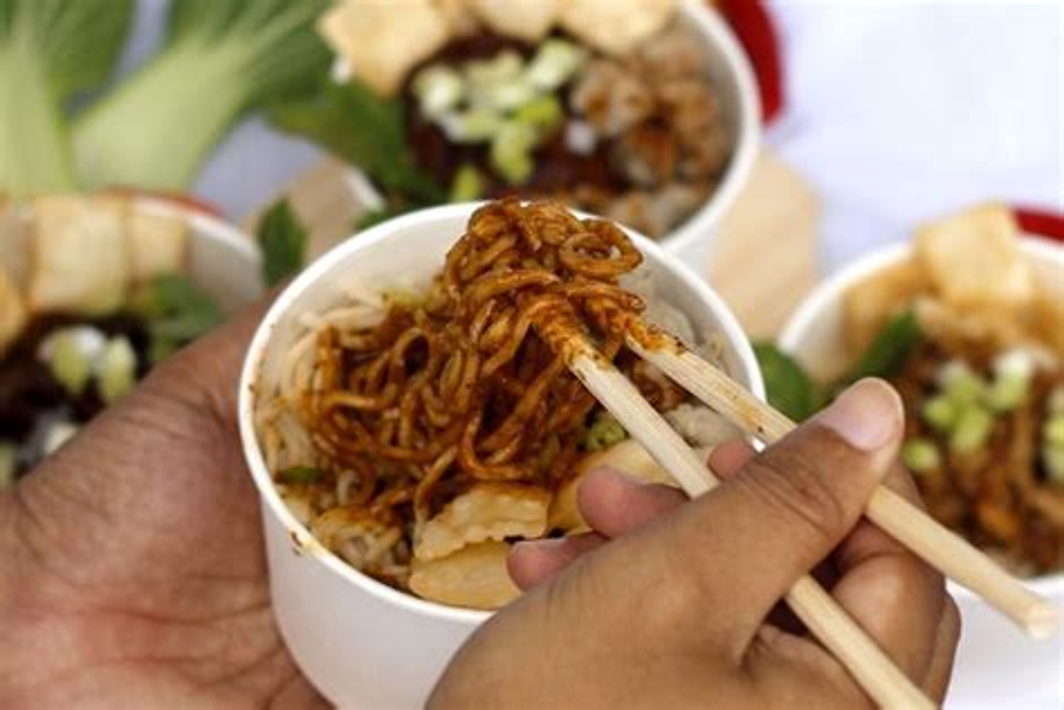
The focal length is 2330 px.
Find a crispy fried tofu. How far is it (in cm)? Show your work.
Position in the image: (977, 259)
Endpoints: (921, 228), (1033, 295)
Size in the image = √((1033 - 921)² + (295 - 228)²) = 131 px
Actual size ≈ 3.7 cm
Depth = focal length · actual size / size in the image = 2330 · 3.7 / 131 = 65.8 cm
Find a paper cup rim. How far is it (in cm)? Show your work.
Position in the image: (328, 266)
Endpoints: (248, 463), (688, 270)
Size in the image = √((688 - 248)² + (463 - 270)²) = 480 px
Actual size ≈ 9.5 cm
Depth = focal length · actual size / size in the image = 2330 · 9.5 / 480 = 46.1 cm
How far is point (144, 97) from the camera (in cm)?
71.4
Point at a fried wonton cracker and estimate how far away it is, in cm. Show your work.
Position in the image: (485, 517)
Endpoints: (418, 540), (548, 497)
Size in the image = √((548 - 418)² + (540 - 497)²) = 137 px
Actual size ≈ 2.6 cm
Depth = focal length · actual size / size in the image = 2330 · 2.6 / 137 = 44.2 cm
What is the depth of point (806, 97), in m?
0.748
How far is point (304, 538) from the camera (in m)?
0.448
